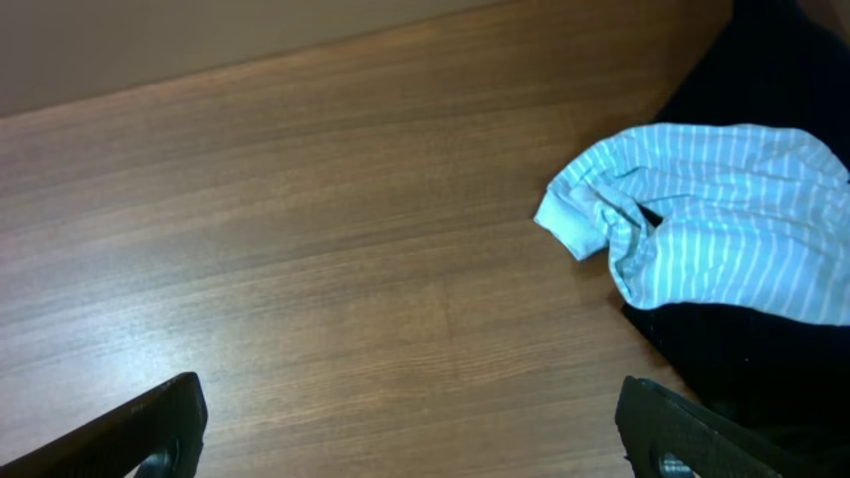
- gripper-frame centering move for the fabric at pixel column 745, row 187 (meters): 0.254 right, 0.032 down
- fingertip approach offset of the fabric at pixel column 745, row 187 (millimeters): 252
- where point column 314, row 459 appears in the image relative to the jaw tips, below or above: below
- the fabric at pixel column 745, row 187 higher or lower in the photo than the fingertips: higher
